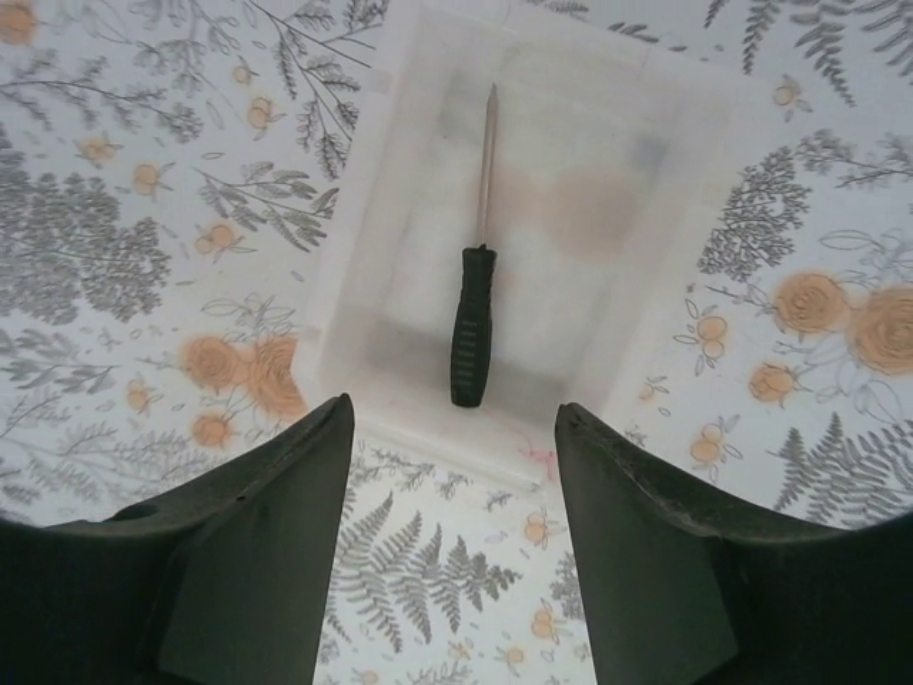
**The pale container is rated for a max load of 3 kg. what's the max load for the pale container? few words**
3 kg

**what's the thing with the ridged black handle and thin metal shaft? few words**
A small screwdriver

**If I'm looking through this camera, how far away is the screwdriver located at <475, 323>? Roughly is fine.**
0.26 m

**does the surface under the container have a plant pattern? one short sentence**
Yes, it's printed with leaves and flowers.

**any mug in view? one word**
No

